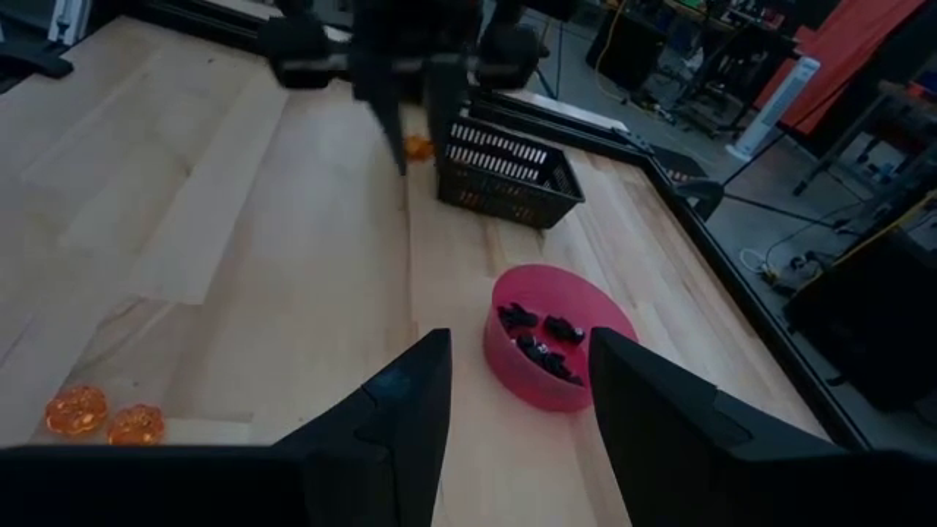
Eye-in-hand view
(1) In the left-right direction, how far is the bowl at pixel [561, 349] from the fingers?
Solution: 60 millimetres to the right, approximately.
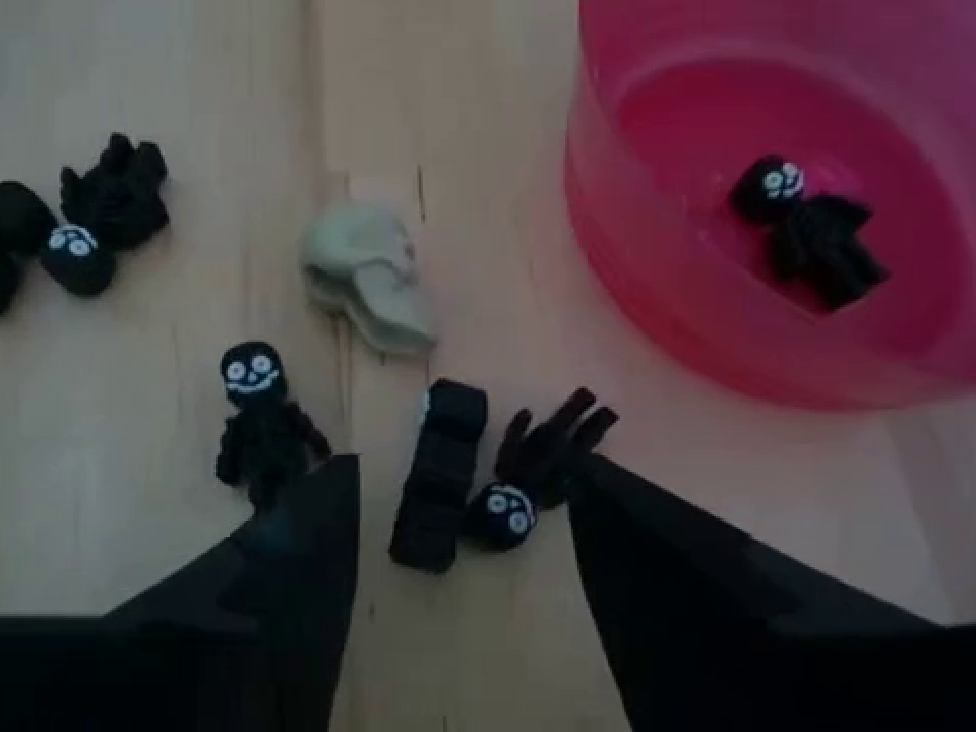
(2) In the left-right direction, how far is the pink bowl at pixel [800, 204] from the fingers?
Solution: 73 millimetres to the right, approximately.
